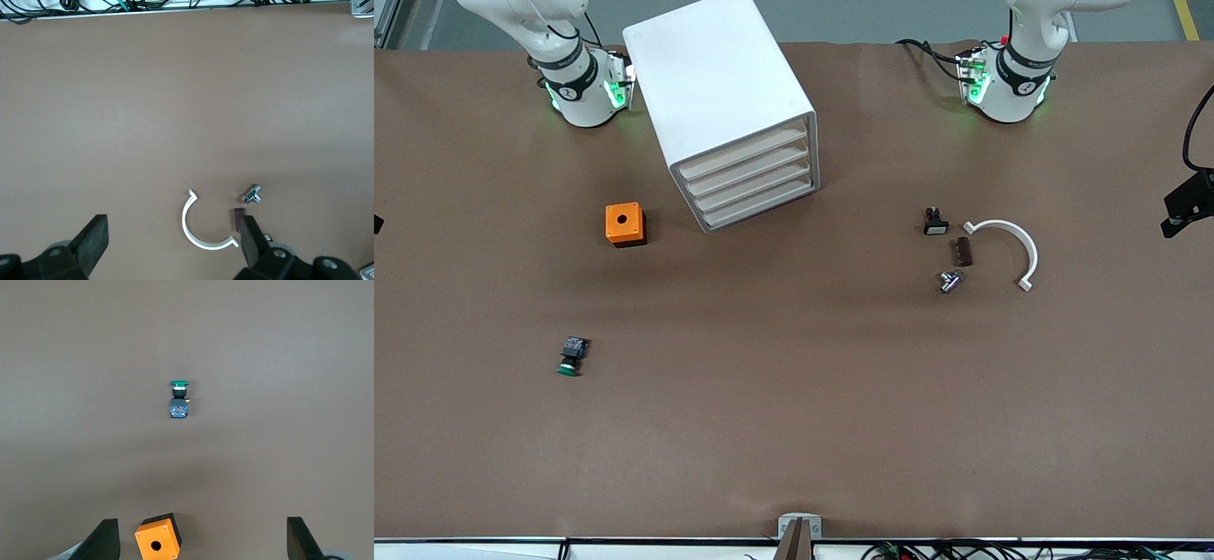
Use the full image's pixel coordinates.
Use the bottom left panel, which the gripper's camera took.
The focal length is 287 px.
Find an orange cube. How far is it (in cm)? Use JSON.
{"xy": [159, 539], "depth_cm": 59.6}
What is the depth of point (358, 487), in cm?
63.7
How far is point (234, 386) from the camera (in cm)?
62.4
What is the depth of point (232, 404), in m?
0.63
